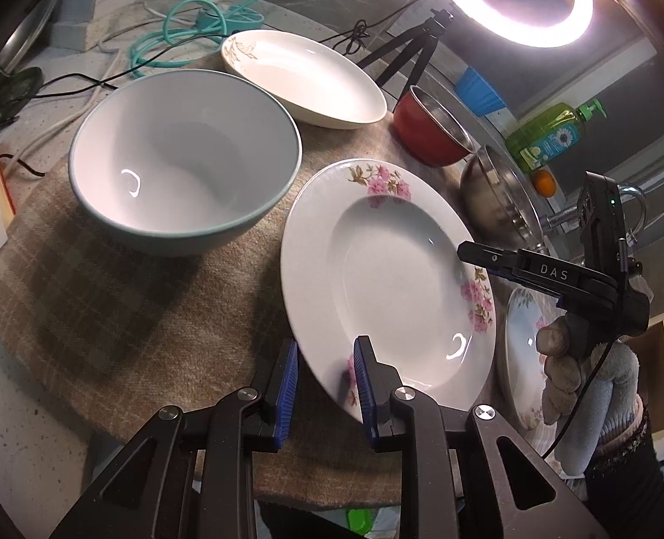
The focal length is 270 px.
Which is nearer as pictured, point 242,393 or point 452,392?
point 242,393

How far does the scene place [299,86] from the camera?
232 millimetres

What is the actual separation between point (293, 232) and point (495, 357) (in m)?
0.256

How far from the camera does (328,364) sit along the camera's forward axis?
4.72 inches

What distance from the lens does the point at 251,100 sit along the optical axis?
122 mm

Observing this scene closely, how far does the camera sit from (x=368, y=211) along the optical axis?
0.185 metres

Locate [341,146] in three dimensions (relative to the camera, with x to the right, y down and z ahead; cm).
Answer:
(0.9, -11.1, 22.2)

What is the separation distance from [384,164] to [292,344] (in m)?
0.156

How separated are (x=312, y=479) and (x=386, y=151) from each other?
0.293 metres

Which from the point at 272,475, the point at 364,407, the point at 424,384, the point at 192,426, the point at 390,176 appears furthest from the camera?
the point at 390,176

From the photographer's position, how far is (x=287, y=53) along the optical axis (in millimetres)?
233

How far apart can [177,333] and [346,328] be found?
9.2cm

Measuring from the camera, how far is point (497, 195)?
23.5 cm

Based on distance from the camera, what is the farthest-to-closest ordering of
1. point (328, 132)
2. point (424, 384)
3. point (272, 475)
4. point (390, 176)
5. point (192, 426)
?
point (328, 132) → point (390, 176) → point (424, 384) → point (272, 475) → point (192, 426)

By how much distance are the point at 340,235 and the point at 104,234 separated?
5.73 inches

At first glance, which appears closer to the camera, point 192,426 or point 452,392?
point 192,426

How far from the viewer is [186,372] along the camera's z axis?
11.3cm

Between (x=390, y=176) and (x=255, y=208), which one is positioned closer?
(x=255, y=208)

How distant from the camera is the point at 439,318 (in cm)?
19.2

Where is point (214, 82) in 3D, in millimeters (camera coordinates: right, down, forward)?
(-66, -107, 112)

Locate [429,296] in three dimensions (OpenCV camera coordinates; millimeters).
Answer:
(75, 21, 195)

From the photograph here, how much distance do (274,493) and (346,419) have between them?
65 millimetres

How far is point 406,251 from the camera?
0.653 feet
